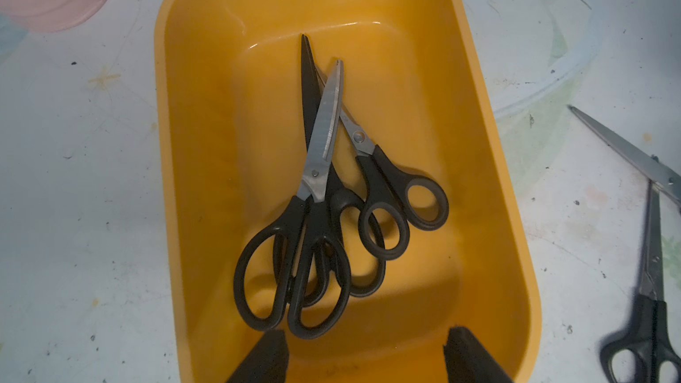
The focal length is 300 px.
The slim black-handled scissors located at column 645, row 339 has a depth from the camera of 19.3 cm.
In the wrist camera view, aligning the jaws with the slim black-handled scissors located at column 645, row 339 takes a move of 18.1 cm right and 9.7 cm down.
